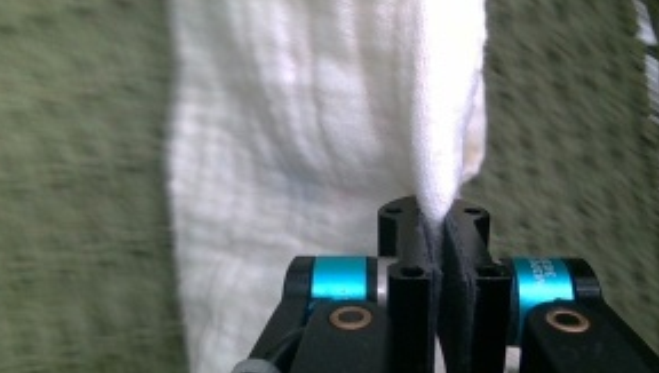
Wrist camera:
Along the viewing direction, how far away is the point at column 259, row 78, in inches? Looks like 5.0 in.
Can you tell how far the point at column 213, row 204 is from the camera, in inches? Maybe 5.6 in.
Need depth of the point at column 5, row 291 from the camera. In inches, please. The point at column 5, row 291 sits about 5.8 in away.
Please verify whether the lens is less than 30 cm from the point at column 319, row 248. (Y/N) Y
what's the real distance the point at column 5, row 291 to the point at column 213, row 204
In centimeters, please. About 6.5 cm apart.
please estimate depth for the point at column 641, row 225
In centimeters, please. The depth is 15.9 cm.
